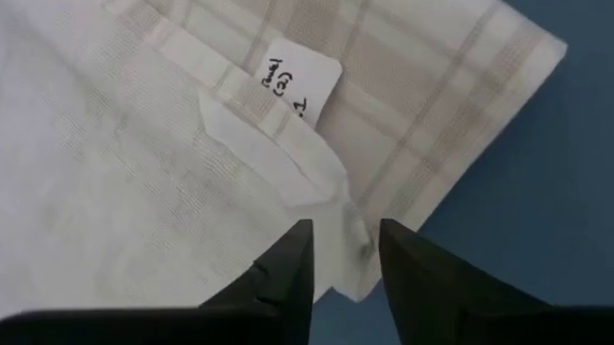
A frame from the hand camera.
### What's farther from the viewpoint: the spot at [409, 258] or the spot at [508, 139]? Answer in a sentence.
I think the spot at [508, 139].

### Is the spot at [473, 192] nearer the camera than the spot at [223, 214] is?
yes

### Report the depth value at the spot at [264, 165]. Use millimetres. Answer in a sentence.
The camera is 154 millimetres from the spot at [264, 165].

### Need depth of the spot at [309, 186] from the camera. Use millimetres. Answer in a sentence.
The camera is 145 millimetres from the spot at [309, 186].

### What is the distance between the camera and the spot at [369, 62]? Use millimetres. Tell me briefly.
Maybe 142 millimetres.

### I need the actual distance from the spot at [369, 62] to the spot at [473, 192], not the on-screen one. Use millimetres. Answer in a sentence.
They're about 67 millimetres apart.

